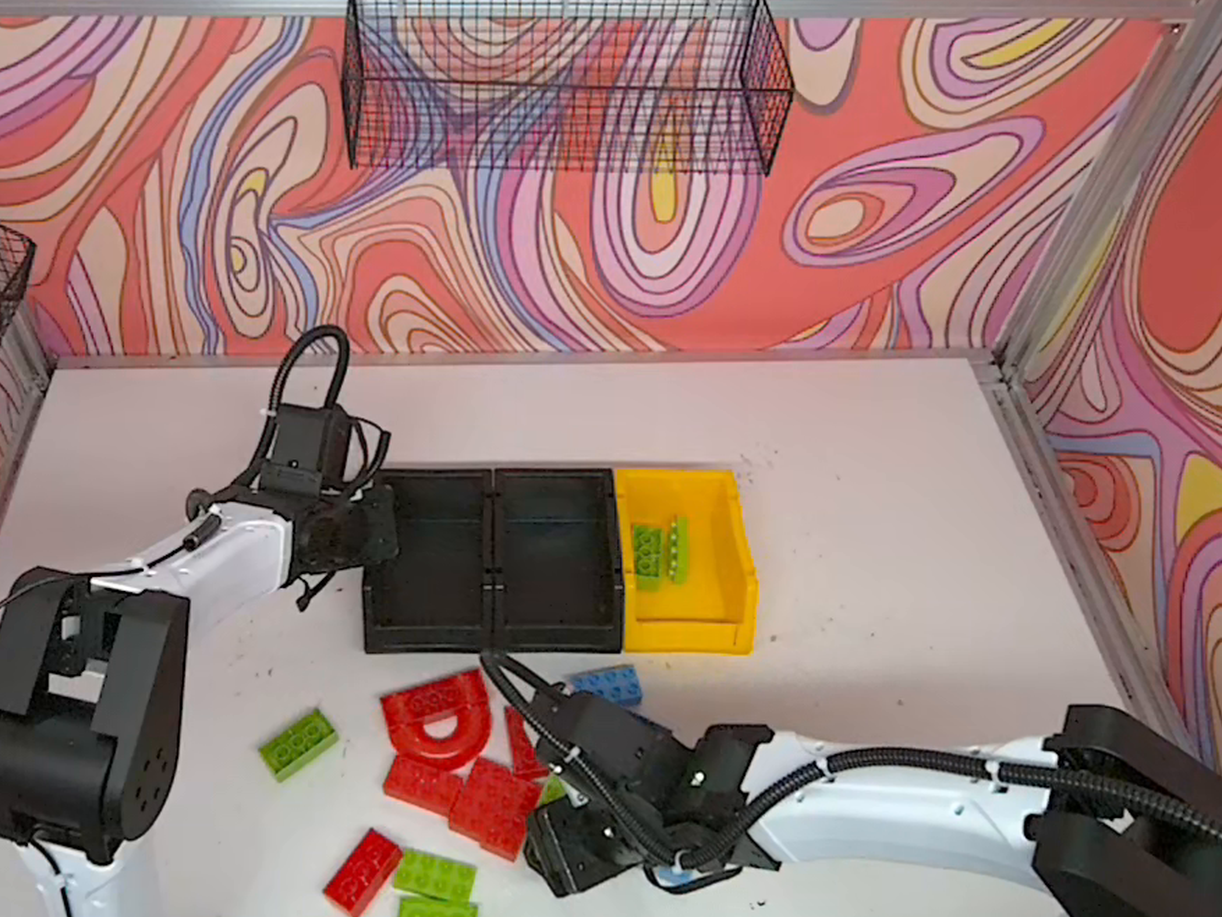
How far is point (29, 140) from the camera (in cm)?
104.5
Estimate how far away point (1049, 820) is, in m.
0.465
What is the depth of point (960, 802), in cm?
50.5
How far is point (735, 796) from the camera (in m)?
0.605
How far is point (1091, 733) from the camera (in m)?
0.486
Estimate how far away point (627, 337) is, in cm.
127.5
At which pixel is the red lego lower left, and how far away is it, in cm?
(374, 857), 84.0 cm
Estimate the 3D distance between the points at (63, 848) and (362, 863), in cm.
35.2
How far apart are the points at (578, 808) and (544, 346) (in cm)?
64.5
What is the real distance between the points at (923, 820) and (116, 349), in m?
1.068
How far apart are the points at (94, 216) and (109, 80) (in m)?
0.166
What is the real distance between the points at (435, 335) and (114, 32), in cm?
48.5
